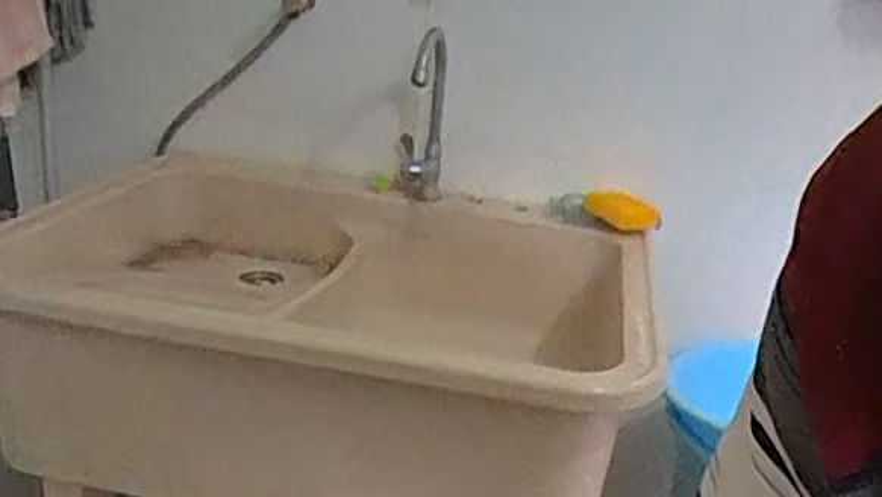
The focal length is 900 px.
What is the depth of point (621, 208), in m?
1.305
